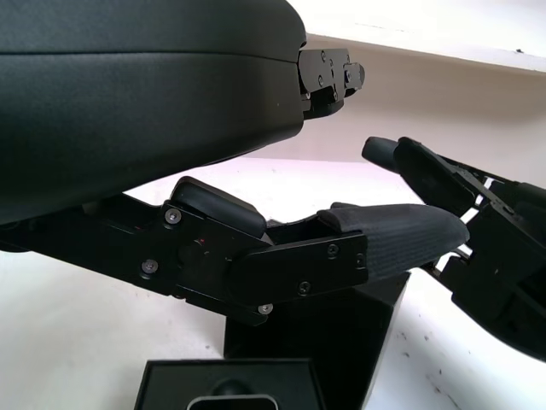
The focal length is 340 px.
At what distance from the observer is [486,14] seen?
477mm
